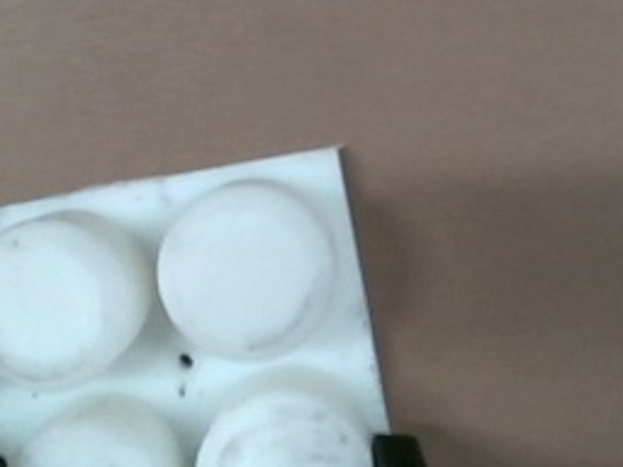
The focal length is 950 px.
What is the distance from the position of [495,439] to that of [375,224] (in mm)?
39

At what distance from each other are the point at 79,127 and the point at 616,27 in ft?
0.291

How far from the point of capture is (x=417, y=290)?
156mm

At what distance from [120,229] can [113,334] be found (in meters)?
0.019

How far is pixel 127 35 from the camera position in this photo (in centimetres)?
15.3

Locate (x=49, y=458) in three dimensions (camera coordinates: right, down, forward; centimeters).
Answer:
(-4.0, 3.4, 14.5)

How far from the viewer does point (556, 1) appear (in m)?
0.149

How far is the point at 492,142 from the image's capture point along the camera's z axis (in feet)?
0.499

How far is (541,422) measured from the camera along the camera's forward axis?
0.514 ft

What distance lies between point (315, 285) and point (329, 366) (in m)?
0.020

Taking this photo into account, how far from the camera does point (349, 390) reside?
0.505 ft

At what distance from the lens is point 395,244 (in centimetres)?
15.5

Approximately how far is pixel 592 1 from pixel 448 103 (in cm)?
2.8

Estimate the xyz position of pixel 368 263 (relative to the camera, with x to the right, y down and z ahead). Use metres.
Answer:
(0.009, 0.005, 0.156)

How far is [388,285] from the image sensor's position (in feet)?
0.511

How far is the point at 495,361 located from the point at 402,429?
19 mm

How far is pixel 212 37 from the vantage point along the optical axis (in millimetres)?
153

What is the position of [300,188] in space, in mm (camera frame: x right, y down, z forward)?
(-2, -7, 153)
